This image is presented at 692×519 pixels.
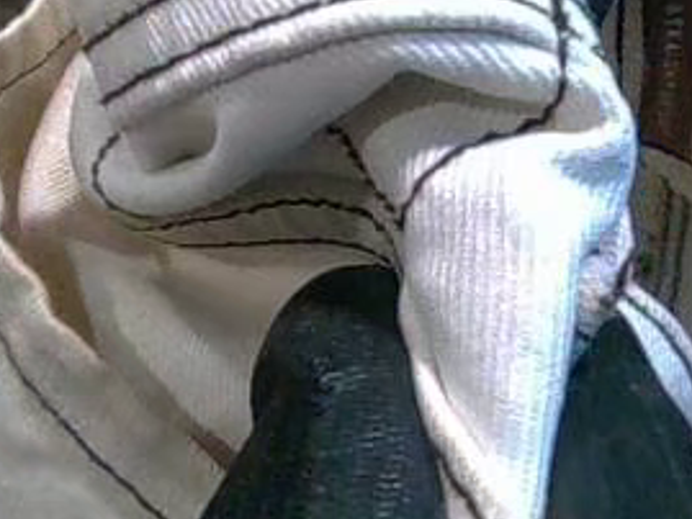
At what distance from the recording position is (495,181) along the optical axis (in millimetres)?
70

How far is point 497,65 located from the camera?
7.2 cm

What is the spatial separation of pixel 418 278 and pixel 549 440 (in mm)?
14

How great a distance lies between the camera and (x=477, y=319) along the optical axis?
6.8cm

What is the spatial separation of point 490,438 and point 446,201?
16 millimetres

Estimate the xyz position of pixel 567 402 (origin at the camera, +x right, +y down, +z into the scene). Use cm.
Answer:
(1.5, 1.0, 7.0)

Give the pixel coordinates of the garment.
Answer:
(379, 132)

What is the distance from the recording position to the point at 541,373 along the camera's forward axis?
0.219 feet

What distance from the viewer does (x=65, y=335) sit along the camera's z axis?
125 mm

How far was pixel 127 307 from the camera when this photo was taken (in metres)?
0.120

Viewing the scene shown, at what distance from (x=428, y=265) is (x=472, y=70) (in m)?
0.014

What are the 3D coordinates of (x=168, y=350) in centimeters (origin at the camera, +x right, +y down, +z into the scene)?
(-2.0, 1.0, 11.6)

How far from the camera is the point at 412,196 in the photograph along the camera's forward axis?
7.3cm

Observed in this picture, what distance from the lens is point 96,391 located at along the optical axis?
12.4 centimetres
